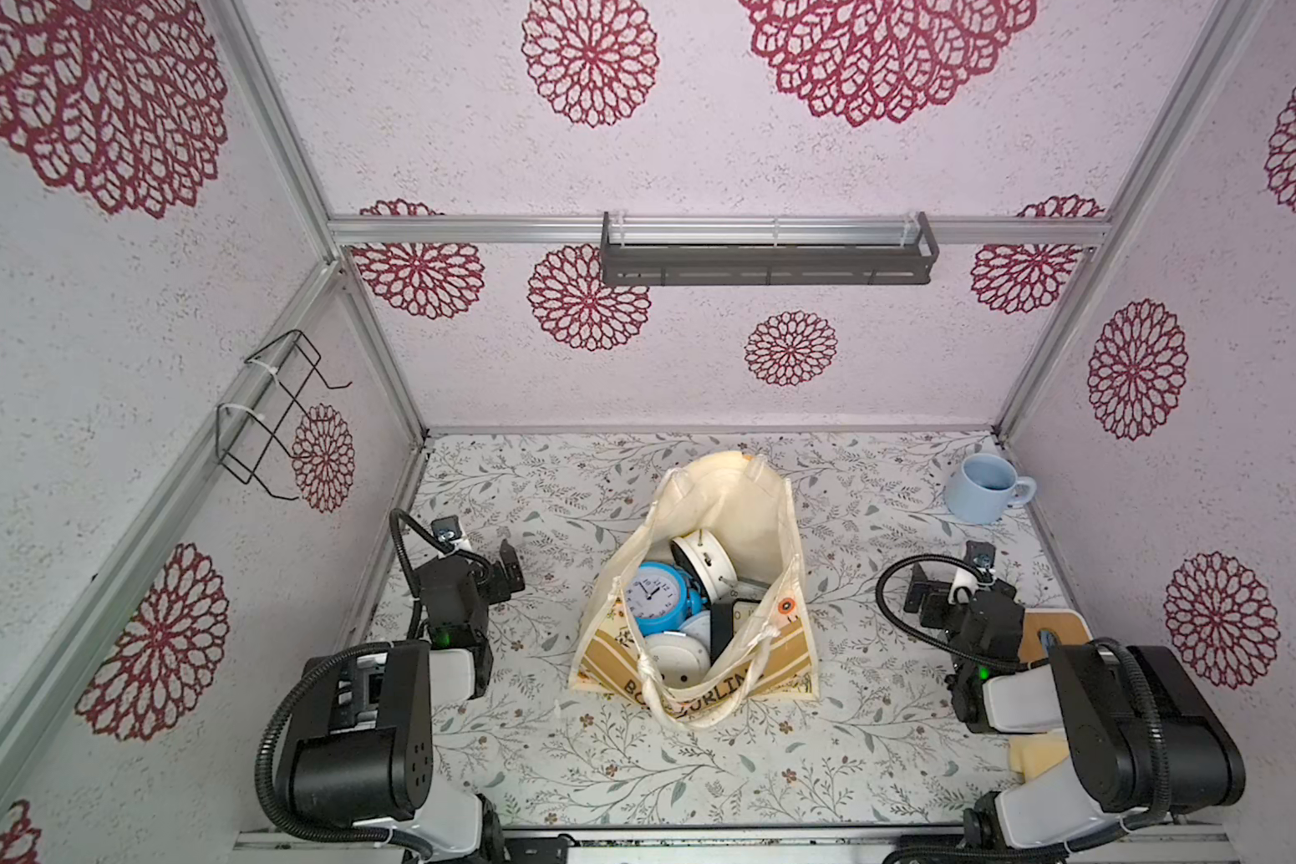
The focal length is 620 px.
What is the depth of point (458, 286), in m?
1.030
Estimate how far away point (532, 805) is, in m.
0.805
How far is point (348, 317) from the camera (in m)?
1.033
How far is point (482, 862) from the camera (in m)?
0.652
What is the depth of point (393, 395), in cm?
117.1
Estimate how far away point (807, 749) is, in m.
0.851
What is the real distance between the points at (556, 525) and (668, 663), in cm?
38.8
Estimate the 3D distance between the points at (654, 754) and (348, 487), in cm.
66.4
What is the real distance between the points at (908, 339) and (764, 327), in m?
0.265
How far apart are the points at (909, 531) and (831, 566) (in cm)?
16.6
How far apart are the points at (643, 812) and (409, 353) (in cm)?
86.9
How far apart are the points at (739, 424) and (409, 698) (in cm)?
90.1
